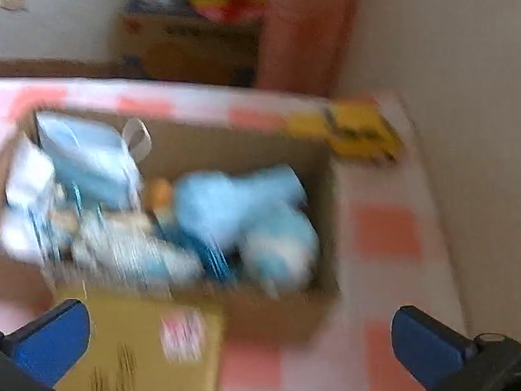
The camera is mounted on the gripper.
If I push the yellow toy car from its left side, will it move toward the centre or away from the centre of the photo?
Away from the centre
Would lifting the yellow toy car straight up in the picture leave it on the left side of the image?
No
